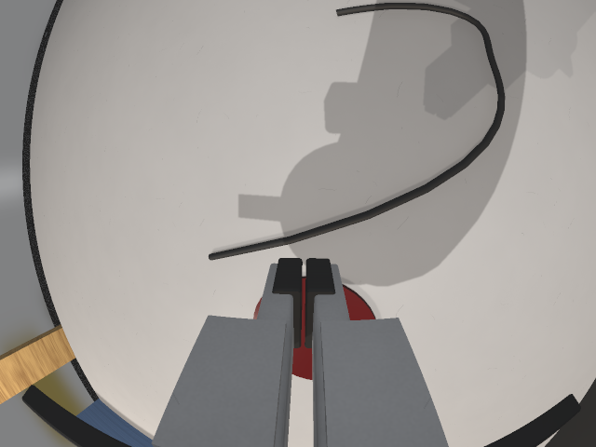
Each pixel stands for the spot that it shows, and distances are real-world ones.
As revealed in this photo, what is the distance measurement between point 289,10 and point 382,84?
0.323 ft

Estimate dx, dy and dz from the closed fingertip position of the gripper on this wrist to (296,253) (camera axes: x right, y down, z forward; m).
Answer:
(-0.003, -0.001, 0.090)

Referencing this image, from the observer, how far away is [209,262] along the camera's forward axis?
0.200m

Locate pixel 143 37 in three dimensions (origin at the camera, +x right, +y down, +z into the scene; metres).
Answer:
(-0.176, -0.212, 0.184)

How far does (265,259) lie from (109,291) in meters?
0.267

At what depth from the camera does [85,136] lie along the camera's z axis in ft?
0.773

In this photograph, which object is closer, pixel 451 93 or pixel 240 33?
pixel 451 93

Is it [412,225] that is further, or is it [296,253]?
[296,253]

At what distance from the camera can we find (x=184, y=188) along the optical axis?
0.194 meters

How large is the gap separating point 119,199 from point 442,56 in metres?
0.331

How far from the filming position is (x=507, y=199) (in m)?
0.126

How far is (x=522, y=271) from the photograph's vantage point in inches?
5.06

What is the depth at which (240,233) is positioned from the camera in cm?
18.6

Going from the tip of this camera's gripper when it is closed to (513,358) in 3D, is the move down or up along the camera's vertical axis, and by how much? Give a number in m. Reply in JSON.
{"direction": "down", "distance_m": 0.100}

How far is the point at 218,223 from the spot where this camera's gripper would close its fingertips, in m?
0.126

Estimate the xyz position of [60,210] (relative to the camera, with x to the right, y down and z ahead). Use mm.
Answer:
(-425, -22, 291)

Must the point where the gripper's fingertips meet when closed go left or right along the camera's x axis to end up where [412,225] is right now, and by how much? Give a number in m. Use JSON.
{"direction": "right", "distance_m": 0.073}

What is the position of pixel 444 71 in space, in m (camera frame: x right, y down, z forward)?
(0.100, -0.104, 0.123)

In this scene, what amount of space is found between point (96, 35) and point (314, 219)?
44.4 cm

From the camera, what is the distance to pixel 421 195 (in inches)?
5.55

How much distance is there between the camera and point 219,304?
0.206m

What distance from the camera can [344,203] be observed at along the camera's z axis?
0.526 feet

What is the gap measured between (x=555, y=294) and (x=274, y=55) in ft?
0.996

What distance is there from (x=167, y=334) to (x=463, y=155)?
33.5 cm
